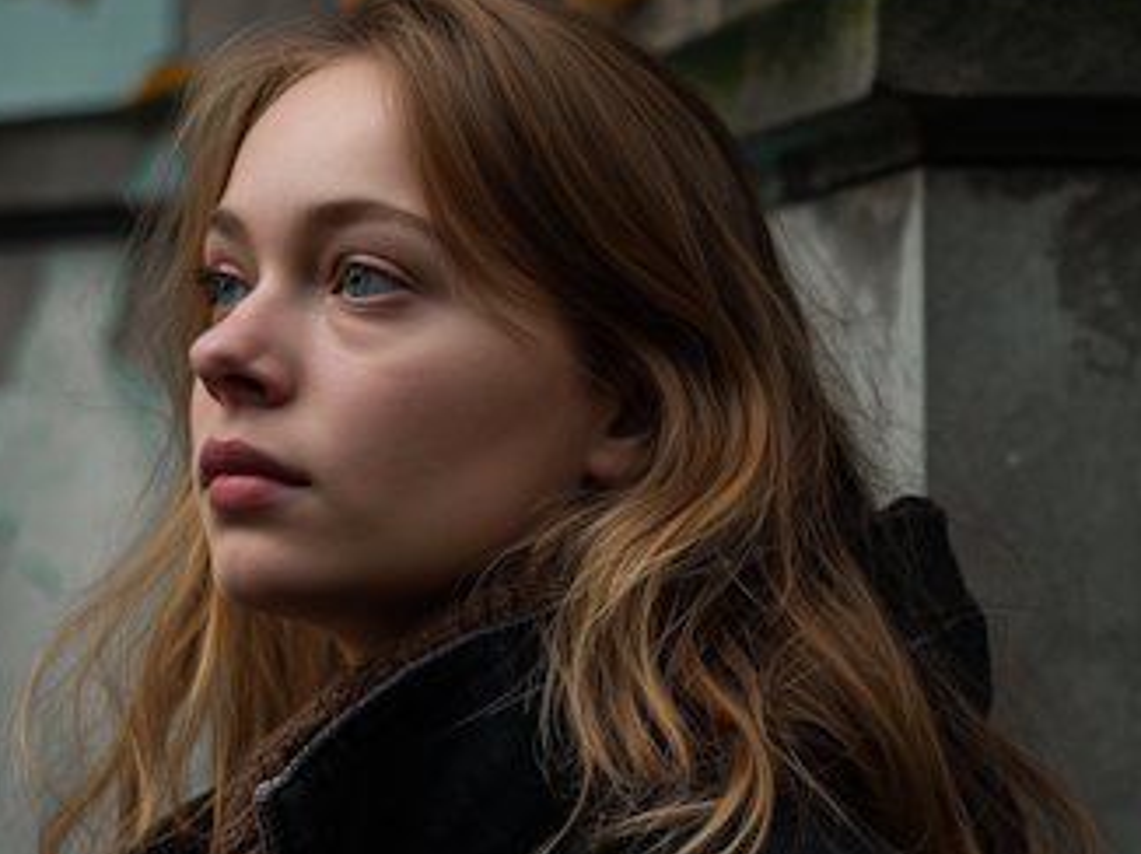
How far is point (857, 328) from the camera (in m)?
2.29
